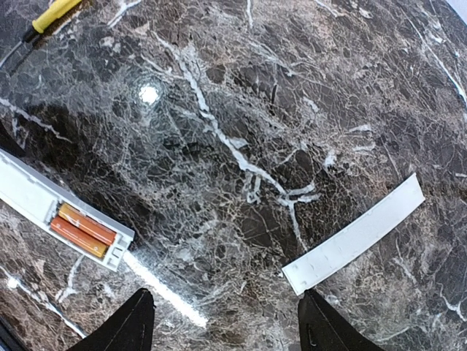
Operator: Which side edge, left or right, could the strip reach with the shorter sideways trip?
Robot: right
Operator: If the strip were pushed a little toward the right edge of the frame, would it get farther from the centre?
Robot: yes
